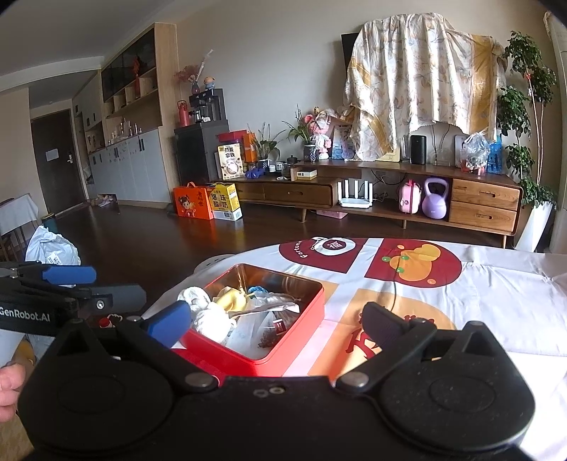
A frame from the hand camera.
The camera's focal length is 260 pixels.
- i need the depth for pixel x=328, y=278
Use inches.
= 21.0
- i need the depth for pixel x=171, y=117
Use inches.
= 99.5
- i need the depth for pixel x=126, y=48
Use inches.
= 94.6
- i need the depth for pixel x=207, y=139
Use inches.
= 89.1
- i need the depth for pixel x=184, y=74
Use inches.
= 88.6
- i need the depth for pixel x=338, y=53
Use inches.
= 64.2
